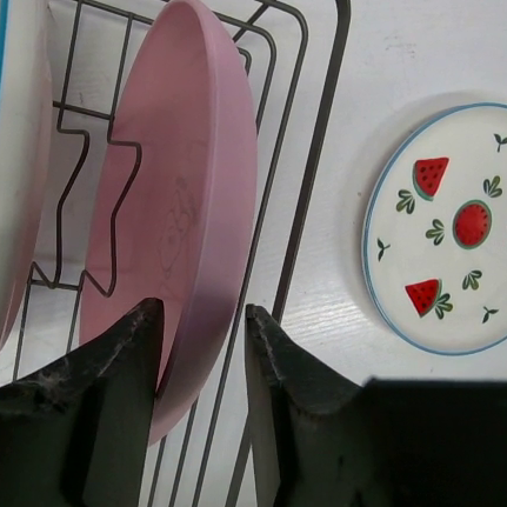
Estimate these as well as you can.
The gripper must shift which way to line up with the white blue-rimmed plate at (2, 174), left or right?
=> Left, judging by the image.
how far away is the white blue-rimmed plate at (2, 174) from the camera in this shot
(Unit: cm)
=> Maybe 11.1 centimeters.
